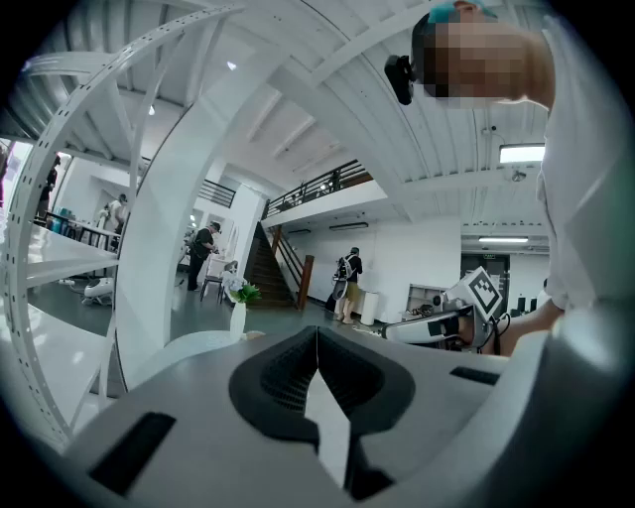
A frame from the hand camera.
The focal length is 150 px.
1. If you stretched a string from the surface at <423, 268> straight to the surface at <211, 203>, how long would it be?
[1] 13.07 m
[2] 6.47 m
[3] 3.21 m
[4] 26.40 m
2
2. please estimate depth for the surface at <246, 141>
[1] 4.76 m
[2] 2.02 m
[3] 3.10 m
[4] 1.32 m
1
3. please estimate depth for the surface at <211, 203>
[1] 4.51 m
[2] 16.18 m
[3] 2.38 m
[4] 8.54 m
1
